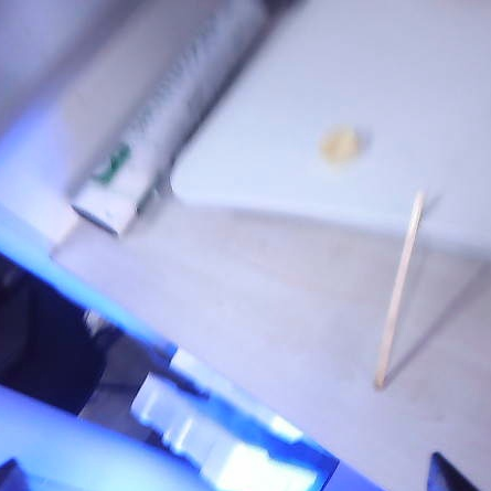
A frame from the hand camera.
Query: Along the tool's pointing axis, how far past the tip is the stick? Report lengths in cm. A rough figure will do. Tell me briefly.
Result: The approach-axis offset between the TCP and the stick is 23 centimeters.
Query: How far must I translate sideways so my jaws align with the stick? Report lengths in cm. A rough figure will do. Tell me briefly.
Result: Laterally, the stick lies away from the gripper tips by 9 centimeters to the right.
